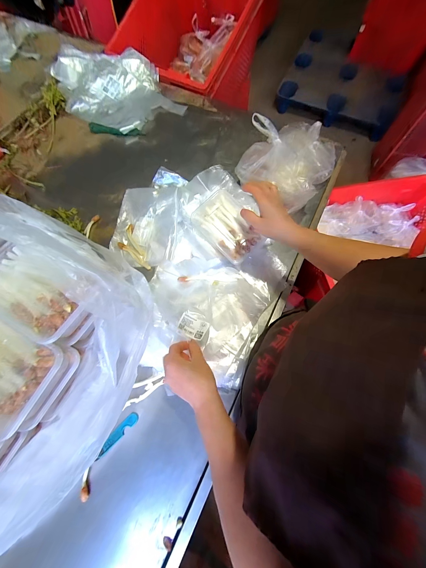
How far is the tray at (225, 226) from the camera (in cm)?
51.1
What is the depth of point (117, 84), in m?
0.663
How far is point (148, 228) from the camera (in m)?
0.536
